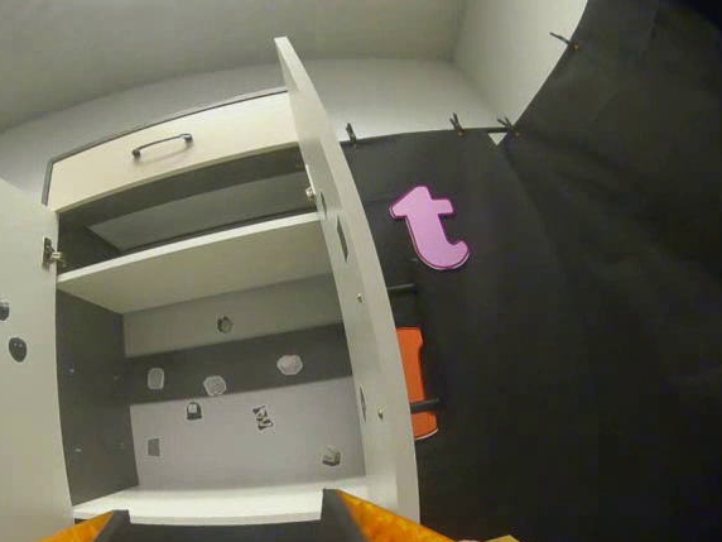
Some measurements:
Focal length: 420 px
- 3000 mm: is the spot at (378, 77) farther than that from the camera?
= no
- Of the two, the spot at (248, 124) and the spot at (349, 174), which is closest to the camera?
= spot at (349, 174)
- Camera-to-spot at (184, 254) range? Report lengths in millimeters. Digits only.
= 613
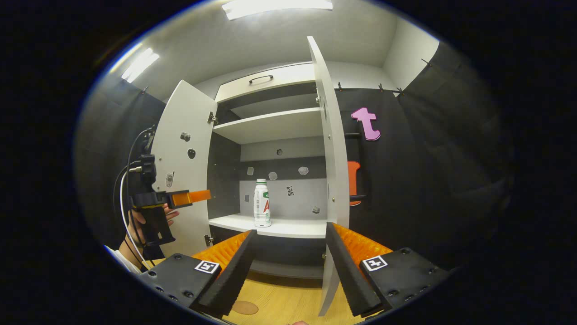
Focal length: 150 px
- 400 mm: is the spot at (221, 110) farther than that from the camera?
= yes
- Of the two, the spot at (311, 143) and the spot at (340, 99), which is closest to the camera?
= spot at (311, 143)
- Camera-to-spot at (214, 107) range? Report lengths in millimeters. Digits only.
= 591
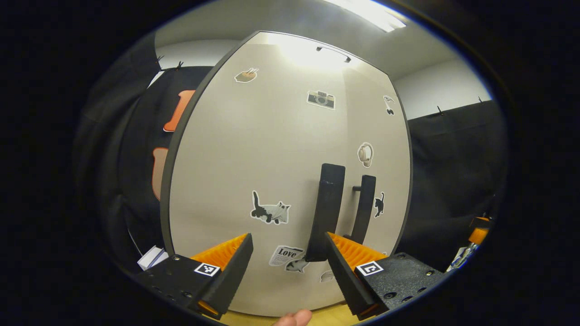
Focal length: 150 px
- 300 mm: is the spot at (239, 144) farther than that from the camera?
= no
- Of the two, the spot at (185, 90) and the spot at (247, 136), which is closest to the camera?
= spot at (247, 136)
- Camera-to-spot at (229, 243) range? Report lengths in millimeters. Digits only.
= 108
